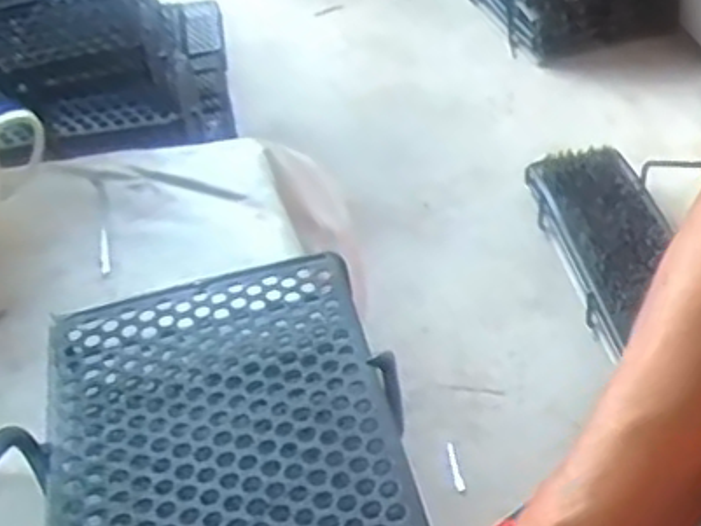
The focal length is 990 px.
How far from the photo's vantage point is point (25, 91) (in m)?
0.827

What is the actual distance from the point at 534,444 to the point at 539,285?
0.305 metres

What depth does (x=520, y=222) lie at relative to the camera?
157.5 centimetres

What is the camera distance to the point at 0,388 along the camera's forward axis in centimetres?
59.2

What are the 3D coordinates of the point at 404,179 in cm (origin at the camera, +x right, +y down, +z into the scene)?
(9.3, -14.3, 168.7)

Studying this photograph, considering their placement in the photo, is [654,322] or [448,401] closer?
[654,322]

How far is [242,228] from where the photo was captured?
0.686m

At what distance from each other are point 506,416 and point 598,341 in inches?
7.16

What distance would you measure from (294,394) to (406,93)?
1.469 m

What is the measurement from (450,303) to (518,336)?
0.388 feet

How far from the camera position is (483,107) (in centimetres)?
188.8

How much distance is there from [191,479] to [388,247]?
3.656ft

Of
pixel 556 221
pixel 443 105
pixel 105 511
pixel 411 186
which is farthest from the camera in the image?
pixel 443 105

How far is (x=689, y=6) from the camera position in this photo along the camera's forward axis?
1913mm

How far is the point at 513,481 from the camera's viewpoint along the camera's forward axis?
3.870 feet

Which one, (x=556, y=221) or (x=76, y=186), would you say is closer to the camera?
(x=76, y=186)

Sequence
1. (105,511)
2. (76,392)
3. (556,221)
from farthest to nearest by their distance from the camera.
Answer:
1. (556,221)
2. (76,392)
3. (105,511)

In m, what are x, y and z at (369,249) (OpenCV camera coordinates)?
(0.031, -0.022, 1.531)

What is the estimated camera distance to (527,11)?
1872mm

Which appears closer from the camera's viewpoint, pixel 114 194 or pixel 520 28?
pixel 114 194

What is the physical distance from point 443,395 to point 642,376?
38.68 inches

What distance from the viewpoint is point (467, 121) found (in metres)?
1.846

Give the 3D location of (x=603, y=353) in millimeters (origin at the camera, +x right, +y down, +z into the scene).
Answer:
(341, 124, 1310)
